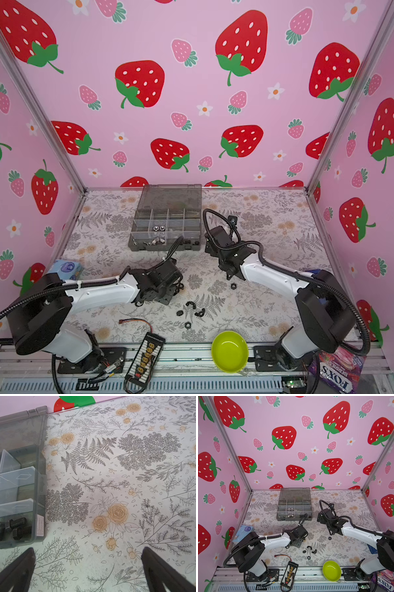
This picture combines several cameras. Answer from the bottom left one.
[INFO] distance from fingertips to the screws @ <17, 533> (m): 0.178
